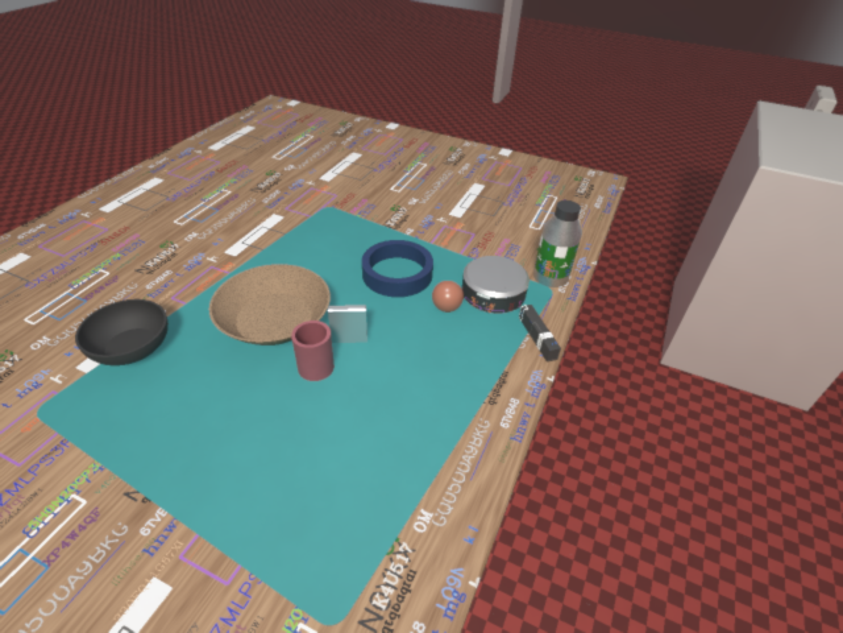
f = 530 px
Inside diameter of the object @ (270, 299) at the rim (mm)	133
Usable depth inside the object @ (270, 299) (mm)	28
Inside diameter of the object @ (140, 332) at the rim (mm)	87
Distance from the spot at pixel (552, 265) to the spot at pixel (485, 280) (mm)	98
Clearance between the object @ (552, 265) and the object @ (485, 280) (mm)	27
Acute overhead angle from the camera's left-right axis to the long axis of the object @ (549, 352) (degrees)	73
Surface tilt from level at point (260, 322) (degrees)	0
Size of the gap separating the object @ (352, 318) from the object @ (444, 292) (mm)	92
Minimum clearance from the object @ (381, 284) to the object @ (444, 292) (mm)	25
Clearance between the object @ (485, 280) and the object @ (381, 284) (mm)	43
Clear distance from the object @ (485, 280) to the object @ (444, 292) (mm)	8
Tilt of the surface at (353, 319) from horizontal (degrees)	90
